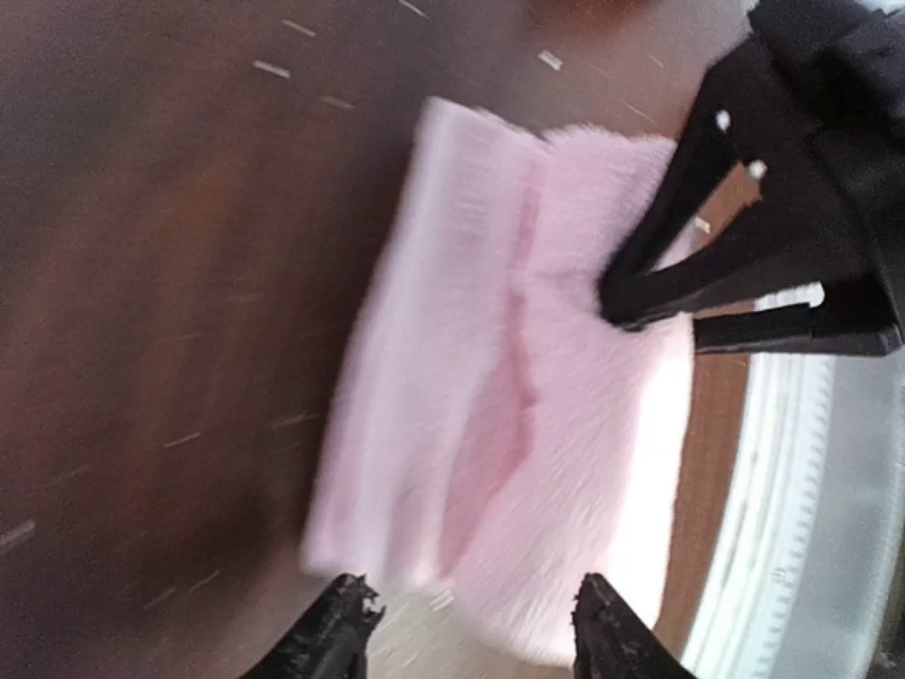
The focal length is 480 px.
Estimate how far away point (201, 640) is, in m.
0.106
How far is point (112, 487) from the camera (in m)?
0.101
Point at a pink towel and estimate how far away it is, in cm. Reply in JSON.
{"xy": [475, 425], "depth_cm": 13.9}
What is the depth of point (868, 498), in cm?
36.0
